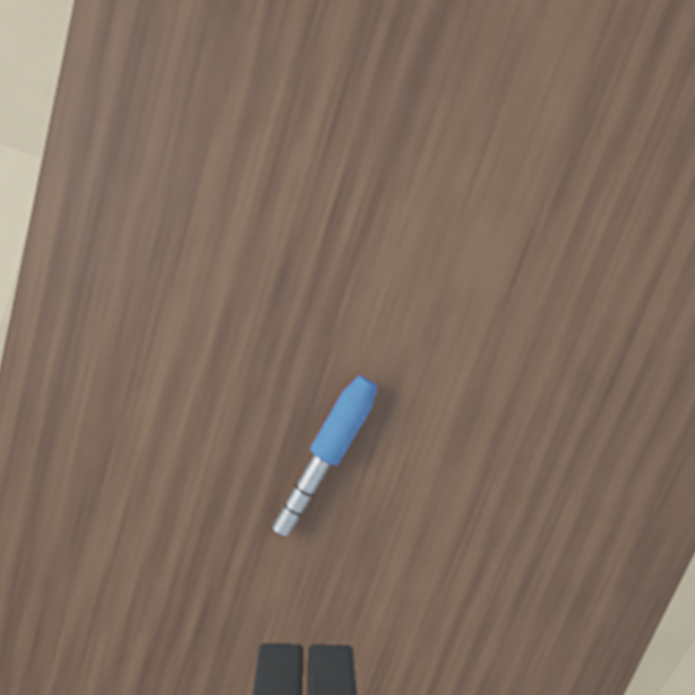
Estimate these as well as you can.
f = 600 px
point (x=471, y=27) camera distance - 0.177 m
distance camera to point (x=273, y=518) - 0.195 m
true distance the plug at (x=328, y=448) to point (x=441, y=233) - 0.073 m
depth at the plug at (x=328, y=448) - 0.182 m
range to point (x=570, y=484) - 0.199 m
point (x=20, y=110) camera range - 0.173 m
